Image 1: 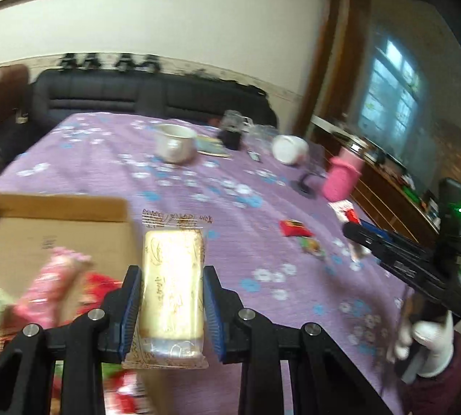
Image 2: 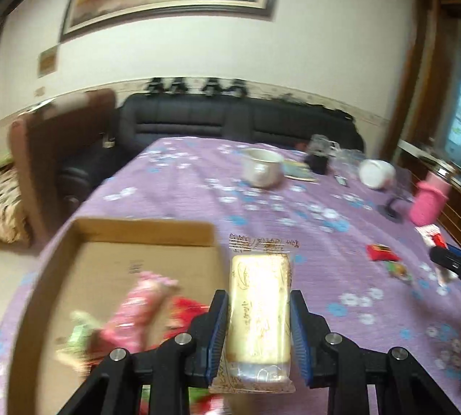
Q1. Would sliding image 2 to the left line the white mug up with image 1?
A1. yes

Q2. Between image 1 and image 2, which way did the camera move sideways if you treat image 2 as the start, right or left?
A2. right

